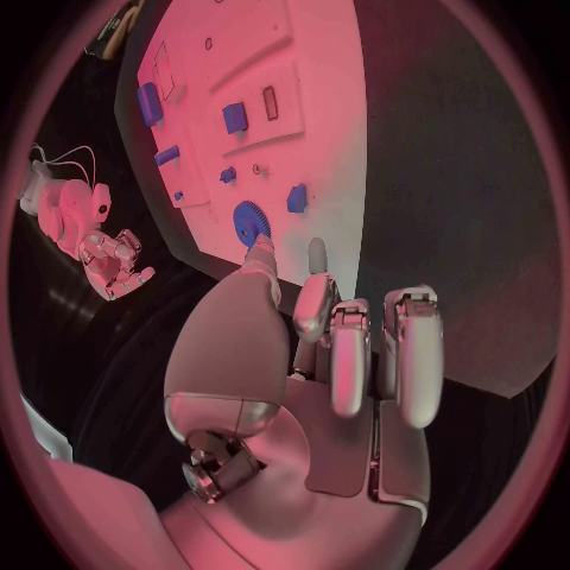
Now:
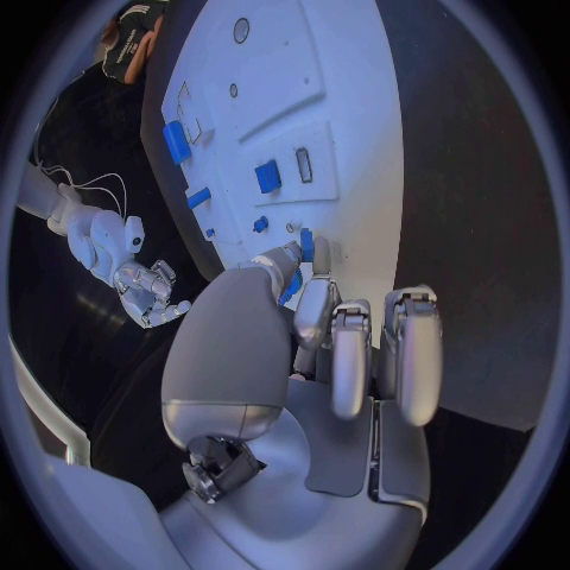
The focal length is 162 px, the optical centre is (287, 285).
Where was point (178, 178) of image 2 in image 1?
[149, 145]
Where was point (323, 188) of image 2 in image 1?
[288, 123]
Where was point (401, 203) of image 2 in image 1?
[366, 133]
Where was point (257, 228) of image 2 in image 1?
[223, 178]
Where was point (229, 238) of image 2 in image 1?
[197, 197]
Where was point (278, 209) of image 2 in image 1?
[245, 154]
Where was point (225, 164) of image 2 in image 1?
[195, 118]
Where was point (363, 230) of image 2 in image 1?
[329, 165]
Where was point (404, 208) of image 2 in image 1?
[369, 138]
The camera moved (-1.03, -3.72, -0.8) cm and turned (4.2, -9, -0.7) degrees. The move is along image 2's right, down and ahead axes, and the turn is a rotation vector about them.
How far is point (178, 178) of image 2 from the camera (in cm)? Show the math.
Same point in image 1: (149, 145)
Lens distortion: too large to triangulate
Estimated depth ~ 32.1 cm
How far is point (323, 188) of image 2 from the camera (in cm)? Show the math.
Same point in image 1: (288, 123)
Lens distortion: too large to triangulate
Estimated depth ~ 12.9 cm
